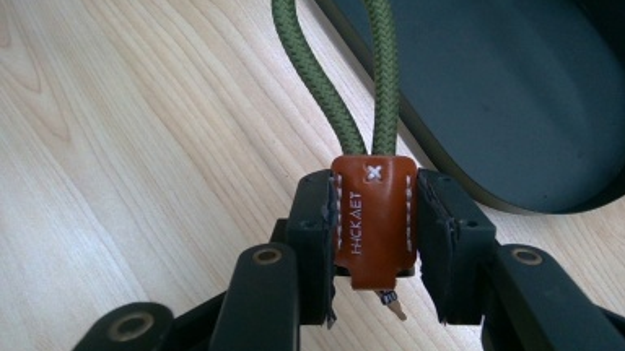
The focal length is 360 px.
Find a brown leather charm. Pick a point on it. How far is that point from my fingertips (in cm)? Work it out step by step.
Where the fingertips would meet: pixel (372, 199), depth ~ 11.2 cm
Brown leather charm: pixel (375, 179), depth ~ 9.2 cm
Forward = object depth - fingertip depth = 9.2 - 11.2 = -2.0 cm
Right of the fingertips ~ -0.1 cm
Down from the fingertips ~ -0.6 cm
Straight-line distance = sqrt(forward**2 + right**2 + down**2) = sqrt((-2.0)**2 + (-0.1)**2 + (-0.6)**2) = 2.1 cm
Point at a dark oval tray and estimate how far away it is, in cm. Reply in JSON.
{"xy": [542, 80], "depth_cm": 23.4}
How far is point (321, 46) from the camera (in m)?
0.237
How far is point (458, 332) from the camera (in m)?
0.210
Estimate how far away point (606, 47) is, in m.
0.237
